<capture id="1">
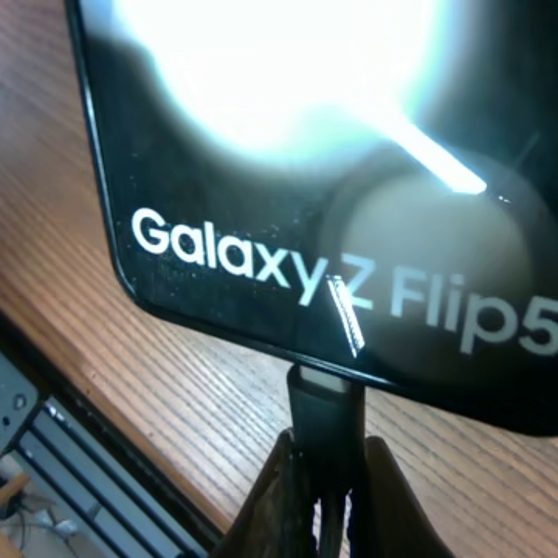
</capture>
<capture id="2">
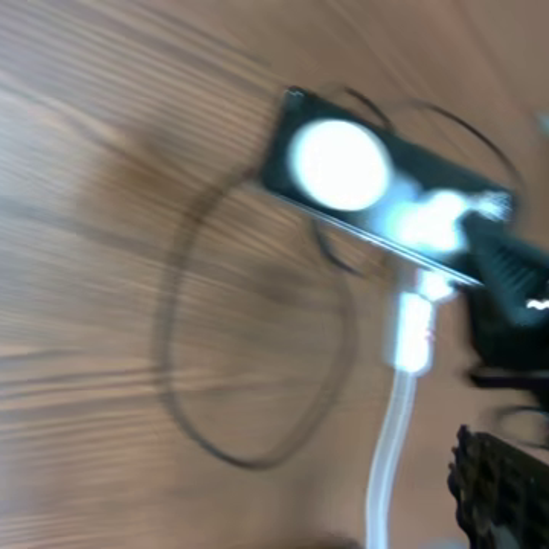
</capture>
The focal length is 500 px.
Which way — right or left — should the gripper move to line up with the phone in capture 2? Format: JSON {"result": "right"}
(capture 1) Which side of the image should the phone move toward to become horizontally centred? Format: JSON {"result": "left"}
